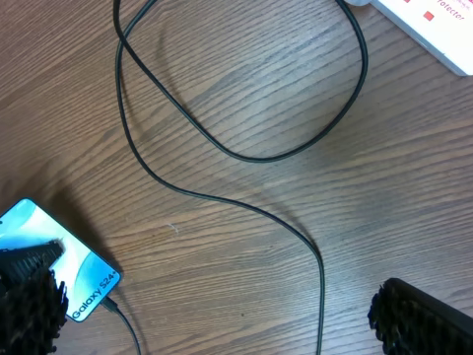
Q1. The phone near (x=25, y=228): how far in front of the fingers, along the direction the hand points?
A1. 22.8cm.

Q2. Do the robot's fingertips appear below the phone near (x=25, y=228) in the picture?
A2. Yes.

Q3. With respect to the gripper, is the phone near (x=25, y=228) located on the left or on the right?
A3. Left.

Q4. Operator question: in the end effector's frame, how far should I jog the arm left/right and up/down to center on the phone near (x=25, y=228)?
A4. 22.9cm left and 13.1cm down.

